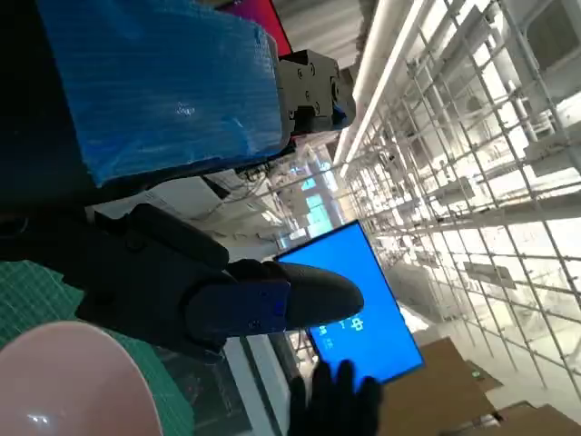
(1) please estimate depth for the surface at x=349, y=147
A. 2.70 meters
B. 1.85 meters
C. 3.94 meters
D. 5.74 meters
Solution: D
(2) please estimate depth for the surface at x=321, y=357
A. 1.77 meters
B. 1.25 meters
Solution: B
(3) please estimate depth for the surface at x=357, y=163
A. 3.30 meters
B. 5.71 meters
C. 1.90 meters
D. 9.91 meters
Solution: B
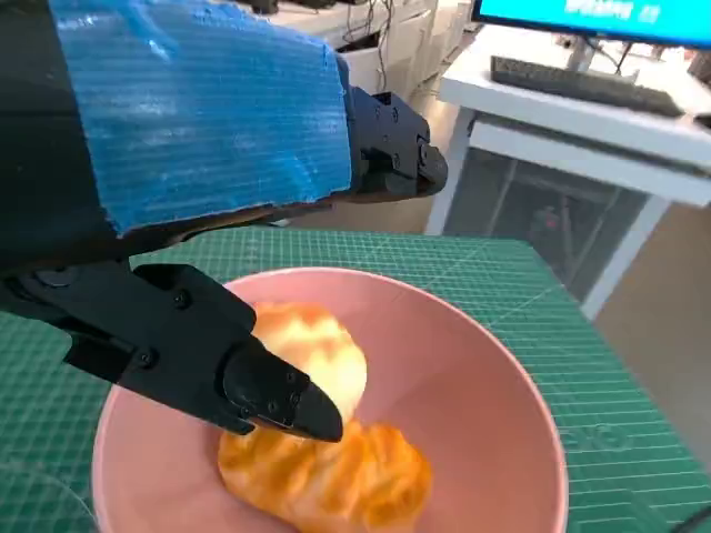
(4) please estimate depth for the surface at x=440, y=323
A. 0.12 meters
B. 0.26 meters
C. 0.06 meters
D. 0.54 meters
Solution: B
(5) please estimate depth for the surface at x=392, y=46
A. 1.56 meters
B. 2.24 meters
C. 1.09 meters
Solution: B
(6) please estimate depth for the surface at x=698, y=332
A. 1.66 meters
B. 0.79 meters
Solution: A
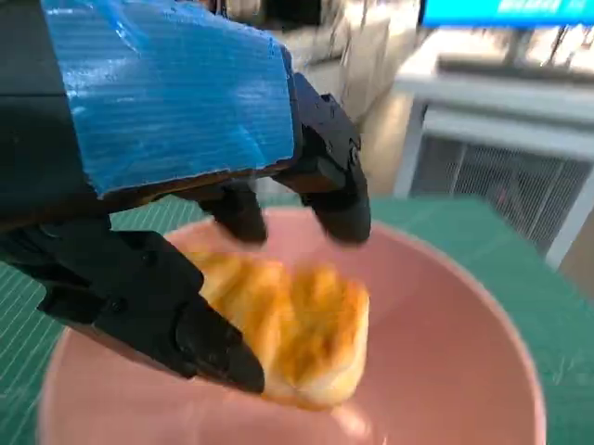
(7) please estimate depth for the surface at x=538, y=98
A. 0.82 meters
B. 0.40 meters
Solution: A
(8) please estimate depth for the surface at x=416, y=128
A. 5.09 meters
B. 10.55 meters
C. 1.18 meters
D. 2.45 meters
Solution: C
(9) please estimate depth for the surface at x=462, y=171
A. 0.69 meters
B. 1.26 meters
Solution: B
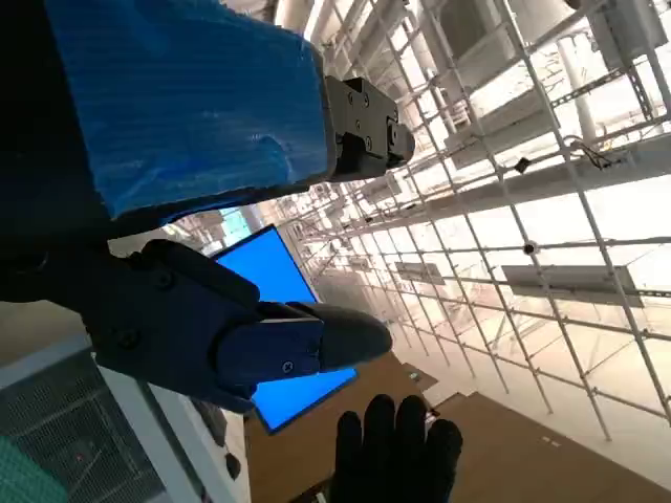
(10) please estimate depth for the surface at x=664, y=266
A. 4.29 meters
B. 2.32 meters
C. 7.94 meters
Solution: B
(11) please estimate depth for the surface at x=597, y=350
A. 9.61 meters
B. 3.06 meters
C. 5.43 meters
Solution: B
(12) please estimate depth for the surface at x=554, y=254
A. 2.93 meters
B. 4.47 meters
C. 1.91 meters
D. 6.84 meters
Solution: A
